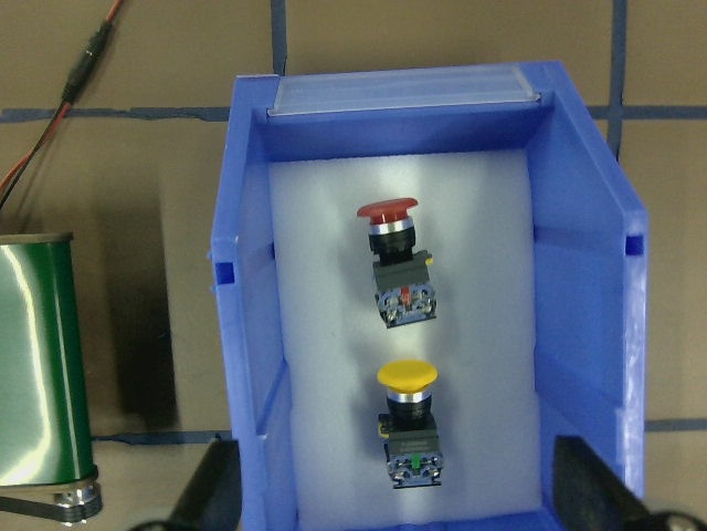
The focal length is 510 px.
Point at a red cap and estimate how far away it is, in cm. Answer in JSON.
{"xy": [389, 210], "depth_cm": 32.5}
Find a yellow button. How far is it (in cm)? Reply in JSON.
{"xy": [409, 376], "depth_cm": 33.8}
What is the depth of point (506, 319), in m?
0.367
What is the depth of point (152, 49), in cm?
35.5
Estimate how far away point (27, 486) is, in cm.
31.4
